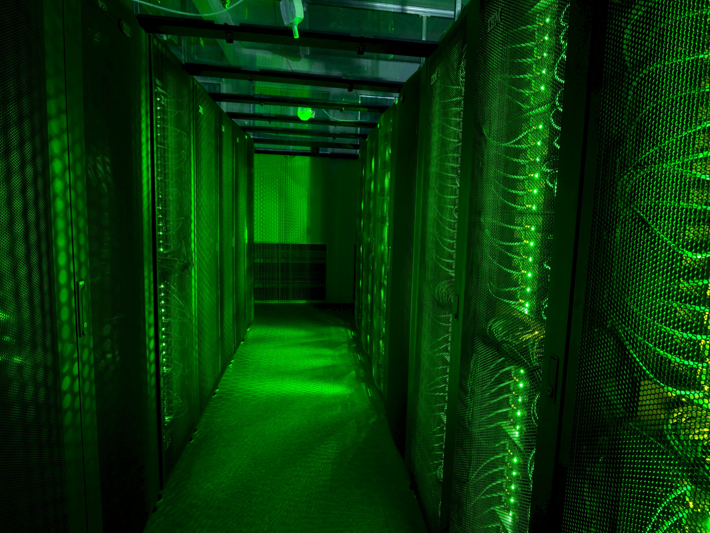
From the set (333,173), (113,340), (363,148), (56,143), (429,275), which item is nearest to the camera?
(56,143)

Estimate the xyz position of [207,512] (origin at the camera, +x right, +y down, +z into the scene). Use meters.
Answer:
(-0.72, 1.22, 2.16)

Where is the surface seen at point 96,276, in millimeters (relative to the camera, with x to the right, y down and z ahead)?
(-897, 34, 1524)

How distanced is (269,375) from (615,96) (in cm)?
367

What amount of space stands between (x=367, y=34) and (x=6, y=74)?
255cm

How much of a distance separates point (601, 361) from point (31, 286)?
1.44m

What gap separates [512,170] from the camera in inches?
43.8

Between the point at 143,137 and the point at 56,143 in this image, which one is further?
the point at 143,137

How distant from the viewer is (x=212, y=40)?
3256 mm

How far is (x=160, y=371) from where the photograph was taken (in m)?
2.17

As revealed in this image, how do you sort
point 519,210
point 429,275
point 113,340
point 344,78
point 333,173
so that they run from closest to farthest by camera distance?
point 519,210 < point 113,340 < point 429,275 < point 344,78 < point 333,173

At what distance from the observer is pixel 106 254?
62.4 inches

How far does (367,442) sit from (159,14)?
311 cm

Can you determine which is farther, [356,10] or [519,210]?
[356,10]

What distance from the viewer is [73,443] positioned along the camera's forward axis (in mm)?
1390

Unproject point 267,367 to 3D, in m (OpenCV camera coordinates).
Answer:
(-0.83, 0.96, 4.10)

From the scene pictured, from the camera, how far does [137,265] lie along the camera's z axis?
6.06ft

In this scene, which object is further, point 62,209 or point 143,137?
point 143,137

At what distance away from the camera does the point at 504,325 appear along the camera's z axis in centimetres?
114

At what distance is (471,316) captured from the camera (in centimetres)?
139

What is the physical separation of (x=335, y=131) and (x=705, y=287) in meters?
4.97

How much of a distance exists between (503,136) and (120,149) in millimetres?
1430

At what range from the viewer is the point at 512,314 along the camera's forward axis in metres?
1.10
